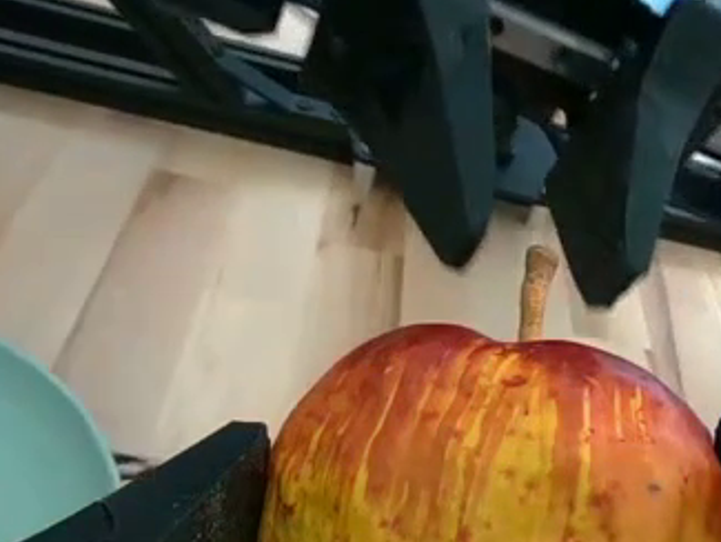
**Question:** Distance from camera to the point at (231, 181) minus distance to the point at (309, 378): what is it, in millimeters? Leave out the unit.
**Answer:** 87

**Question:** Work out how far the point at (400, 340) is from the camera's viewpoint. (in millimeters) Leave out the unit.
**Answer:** 105

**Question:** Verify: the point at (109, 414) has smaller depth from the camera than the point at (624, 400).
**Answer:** No.

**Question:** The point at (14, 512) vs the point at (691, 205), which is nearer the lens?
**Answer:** point at (14, 512)

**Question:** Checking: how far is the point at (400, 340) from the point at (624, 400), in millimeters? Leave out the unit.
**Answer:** 33

